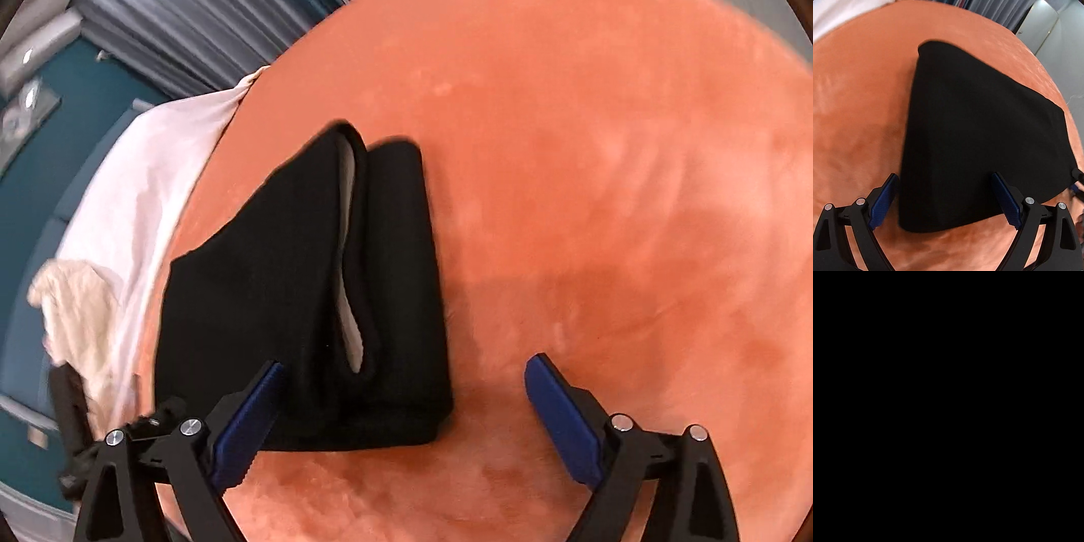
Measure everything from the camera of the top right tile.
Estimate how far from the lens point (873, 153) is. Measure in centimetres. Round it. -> 12
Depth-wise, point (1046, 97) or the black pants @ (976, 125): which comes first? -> black pants @ (976, 125)
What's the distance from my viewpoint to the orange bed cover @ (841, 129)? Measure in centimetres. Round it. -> 11
